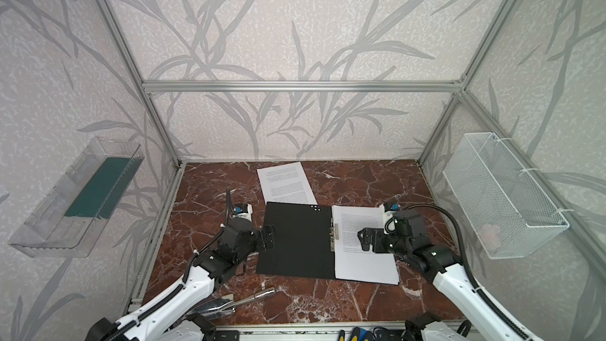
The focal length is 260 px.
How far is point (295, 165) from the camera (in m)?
1.227
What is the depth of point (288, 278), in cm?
88.3
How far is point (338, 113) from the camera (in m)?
1.087
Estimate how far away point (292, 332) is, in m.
0.788
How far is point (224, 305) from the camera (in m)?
0.826
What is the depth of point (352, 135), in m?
1.181
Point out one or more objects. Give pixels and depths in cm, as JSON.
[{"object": "white wire mesh basket", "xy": [509, 222], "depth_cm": 77.2}]
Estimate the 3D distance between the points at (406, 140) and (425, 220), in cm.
39.9
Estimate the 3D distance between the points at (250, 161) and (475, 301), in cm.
98.1
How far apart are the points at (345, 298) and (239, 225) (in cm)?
46.6
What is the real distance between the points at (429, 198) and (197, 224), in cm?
98.0
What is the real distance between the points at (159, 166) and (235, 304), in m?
0.689
